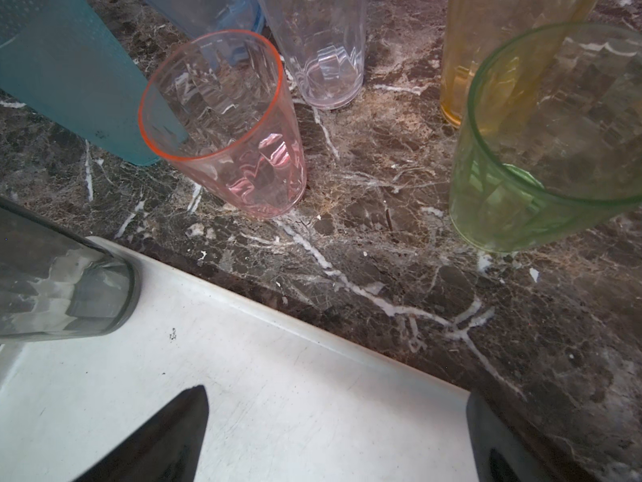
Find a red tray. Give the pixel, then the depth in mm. The camera can't see the red tray from here.
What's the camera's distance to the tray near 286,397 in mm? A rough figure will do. It's 174 mm away.
